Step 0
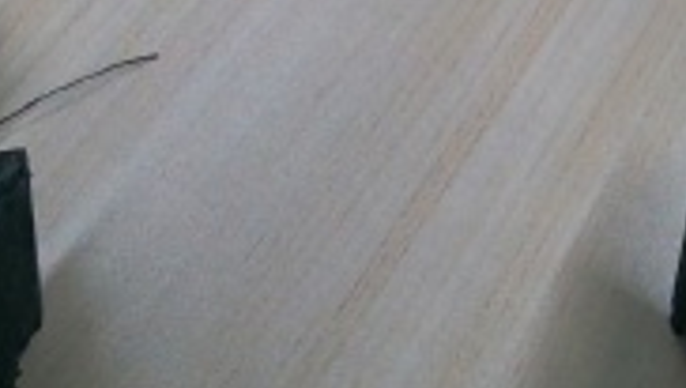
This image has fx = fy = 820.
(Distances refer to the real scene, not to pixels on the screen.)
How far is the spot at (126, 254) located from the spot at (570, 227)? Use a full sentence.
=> From the spot at (126, 254) to the spot at (570, 227) it is 6.0 centimeters.
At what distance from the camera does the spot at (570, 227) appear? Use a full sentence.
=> The spot at (570, 227) lies at roughly 11.4 centimeters from the camera.
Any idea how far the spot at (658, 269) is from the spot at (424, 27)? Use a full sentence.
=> The real-world distance between the spot at (658, 269) and the spot at (424, 27) is approximately 4.8 centimeters.
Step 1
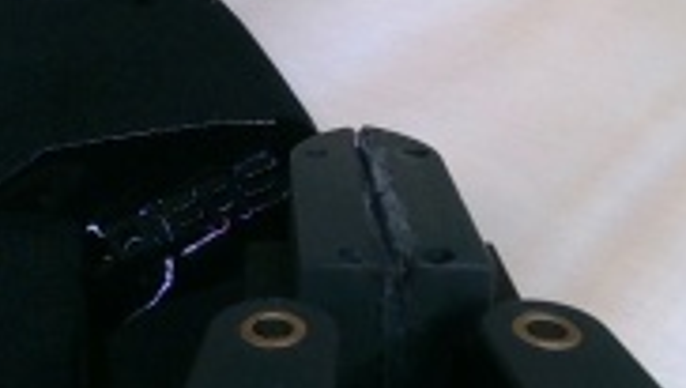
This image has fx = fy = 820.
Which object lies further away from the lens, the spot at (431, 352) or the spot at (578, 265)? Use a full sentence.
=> As for the spot at (431, 352) and the spot at (578, 265), the farther away is the spot at (578, 265).
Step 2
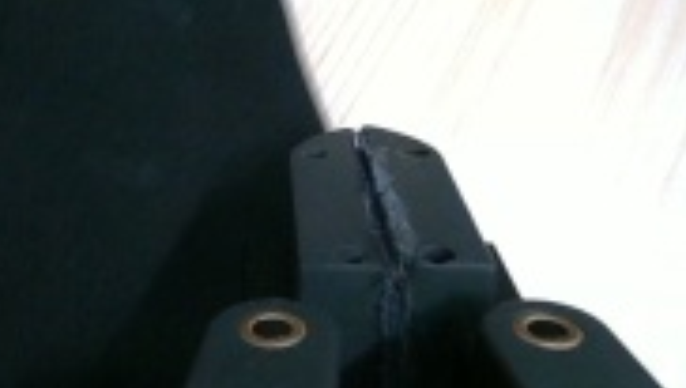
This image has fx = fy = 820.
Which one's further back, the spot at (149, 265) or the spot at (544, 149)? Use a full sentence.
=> Of the spot at (149, 265) and the spot at (544, 149), the one with the larger depth is the spot at (544, 149).
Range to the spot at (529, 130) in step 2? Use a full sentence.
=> From the lens, the spot at (529, 130) in step 2 is about 16.1 centimeters away.
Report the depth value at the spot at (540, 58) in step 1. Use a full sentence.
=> The distance between the lens and the spot at (540, 58) in step 1 is 13.5 centimeters.
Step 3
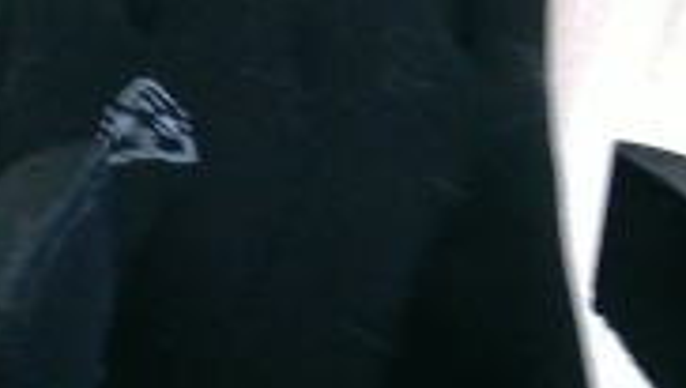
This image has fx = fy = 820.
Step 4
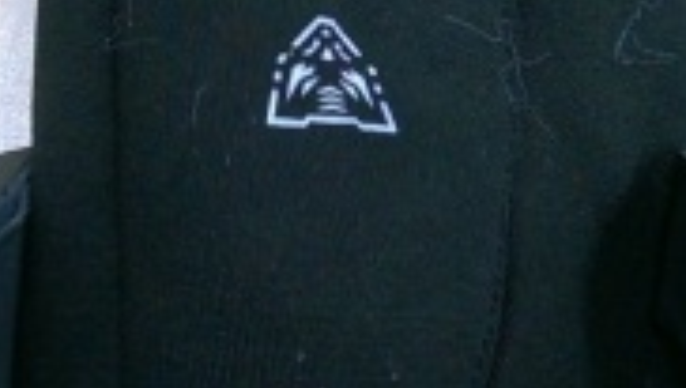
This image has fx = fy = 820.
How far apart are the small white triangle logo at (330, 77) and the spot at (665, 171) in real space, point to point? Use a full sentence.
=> The segment joining the small white triangle logo at (330, 77) and the spot at (665, 171) has a length of 4.1 centimeters.
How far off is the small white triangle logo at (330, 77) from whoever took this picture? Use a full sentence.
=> From the lens, the small white triangle logo at (330, 77) is about 9.1 centimeters away.
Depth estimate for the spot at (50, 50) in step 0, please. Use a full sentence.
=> The distance between the lens and the spot at (50, 50) in step 0 is 12.0 centimeters.
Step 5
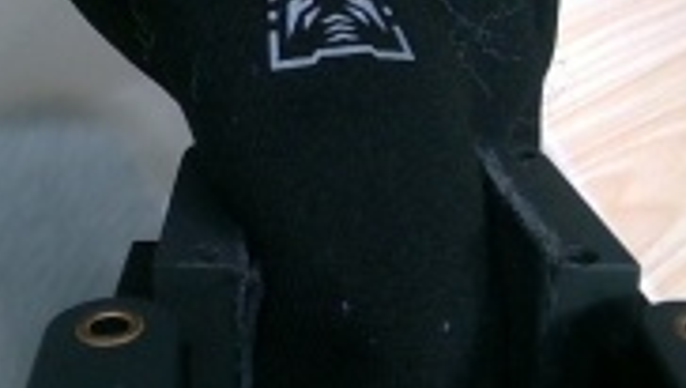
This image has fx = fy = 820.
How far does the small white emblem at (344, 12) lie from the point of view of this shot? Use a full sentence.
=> The distance between the lens and the small white emblem at (344, 12) is 8.9 centimeters.
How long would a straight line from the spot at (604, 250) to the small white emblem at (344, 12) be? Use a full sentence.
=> The vector from the spot at (604, 250) to the small white emblem at (344, 12) has a length of 3.6 centimeters.
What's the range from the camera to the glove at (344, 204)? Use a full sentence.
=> The distance between the lens and the glove at (344, 204) is 8.4 centimeters.
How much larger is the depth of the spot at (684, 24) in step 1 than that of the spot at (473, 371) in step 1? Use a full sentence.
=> The depth of the spot at (684, 24) in step 1 minus the depth of the spot at (473, 371) in step 1 comes out to 6.6 centimeters.
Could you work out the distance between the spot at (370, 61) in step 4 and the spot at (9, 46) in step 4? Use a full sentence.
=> A straight line from the spot at (370, 61) in step 4 to the spot at (9, 46) in step 4 would be 5.6 centimeters long.
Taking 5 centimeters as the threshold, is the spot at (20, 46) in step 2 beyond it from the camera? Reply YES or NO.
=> YES
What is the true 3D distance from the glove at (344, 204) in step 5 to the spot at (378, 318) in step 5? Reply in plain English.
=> Straight-line distance, the glove at (344, 204) in step 5 to the spot at (378, 318) in step 5: 1.2 centimeters.
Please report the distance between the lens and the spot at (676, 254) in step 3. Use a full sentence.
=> Along the camera's viewing axis, the spot at (676, 254) in step 3 is 8.7 centimeters out.
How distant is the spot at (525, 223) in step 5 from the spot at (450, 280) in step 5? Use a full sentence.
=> The straight-line distance between the spot at (450, 280) in step 5 and the spot at (525, 223) in step 5 is 1.0 centimeters.
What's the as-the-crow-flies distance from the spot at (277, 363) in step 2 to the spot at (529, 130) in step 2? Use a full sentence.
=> The spot at (277, 363) in step 2 and the spot at (529, 130) in step 2 sit about 10.5 centimeters from each other.
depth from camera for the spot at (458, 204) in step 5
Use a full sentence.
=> The picture puts the spot at (458, 204) in step 5 at a depth of 8.8 centimeters.
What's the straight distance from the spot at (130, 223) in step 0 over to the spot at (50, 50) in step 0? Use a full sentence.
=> The Euclidean distance from the spot at (130, 223) in step 0 to the spot at (50, 50) in step 0 measures 3.1 centimeters.
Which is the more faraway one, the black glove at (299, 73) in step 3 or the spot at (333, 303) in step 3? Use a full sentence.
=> Out of the black glove at (299, 73) in step 3 and the spot at (333, 303) in step 3, the one further from the camera is the black glove at (299, 73) in step 3.
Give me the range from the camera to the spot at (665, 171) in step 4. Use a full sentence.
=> The camera sees the spot at (665, 171) in step 4 at a depth of 9.8 centimeters.
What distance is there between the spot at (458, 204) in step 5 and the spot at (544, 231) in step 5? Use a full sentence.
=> The segment joining the spot at (458, 204) in step 5 and the spot at (544, 231) in step 5 has a length of 0.9 centimeters.
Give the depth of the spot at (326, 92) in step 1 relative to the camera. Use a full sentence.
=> Relative to the camera, the spot at (326, 92) in step 1 sits at a depth of 12.8 centimeters.
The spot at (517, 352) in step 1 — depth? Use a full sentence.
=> The camera is separated from the spot at (517, 352) in step 1 by 7.1 centimeters.
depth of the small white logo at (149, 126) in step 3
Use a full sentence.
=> The small white logo at (149, 126) in step 3 has a depth from the camera of 14.3 centimeters.
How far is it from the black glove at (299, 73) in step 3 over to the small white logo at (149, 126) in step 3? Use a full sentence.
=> The black glove at (299, 73) in step 3 and the small white logo at (149, 126) in step 3 are 3.0 centimeters apart.
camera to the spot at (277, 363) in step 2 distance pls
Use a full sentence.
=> Judging by eye, the spot at (277, 363) in step 2 is 6.9 centimeters from the camera.
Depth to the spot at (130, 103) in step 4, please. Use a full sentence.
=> Relative to the camera, the spot at (130, 103) in step 4 sits at a depth of 8.9 centimeters.
